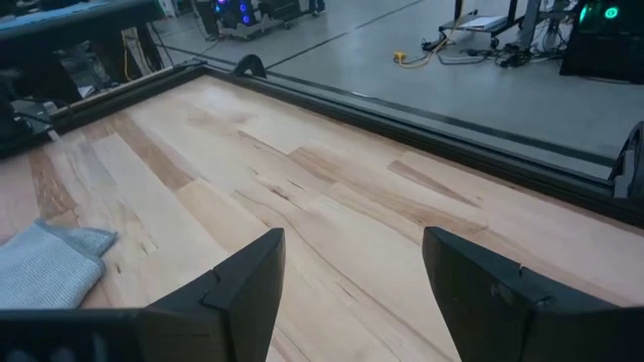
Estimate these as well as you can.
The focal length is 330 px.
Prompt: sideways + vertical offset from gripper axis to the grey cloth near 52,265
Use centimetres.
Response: left by 26.4 centimetres / down by 12.4 centimetres

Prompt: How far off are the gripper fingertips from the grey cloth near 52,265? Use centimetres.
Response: approximately 33.3 centimetres

